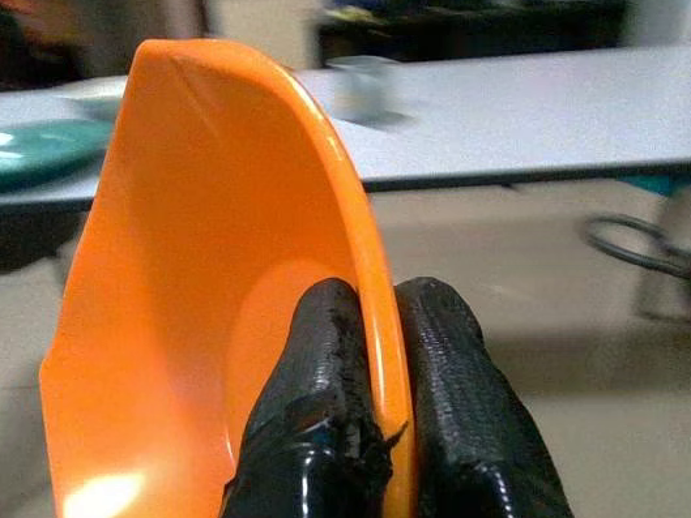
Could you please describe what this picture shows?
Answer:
Two black gripper fingers are holding the rim of a shiny orange bowl-like object, with a pale tabletop holding a few other items blurred in the background.
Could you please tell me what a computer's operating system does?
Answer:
It manages the computer's hardware and lets other programs run on it.
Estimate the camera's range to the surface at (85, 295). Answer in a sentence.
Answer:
It's 193 mm away.
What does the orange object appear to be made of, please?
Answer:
It appears to be made of smooth, glossy plastic.
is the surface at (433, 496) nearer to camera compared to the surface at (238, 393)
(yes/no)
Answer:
yes
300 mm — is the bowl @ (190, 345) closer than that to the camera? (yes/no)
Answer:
yes
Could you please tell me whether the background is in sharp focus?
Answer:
No, it's blurry.
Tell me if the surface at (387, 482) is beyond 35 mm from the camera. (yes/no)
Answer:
yes
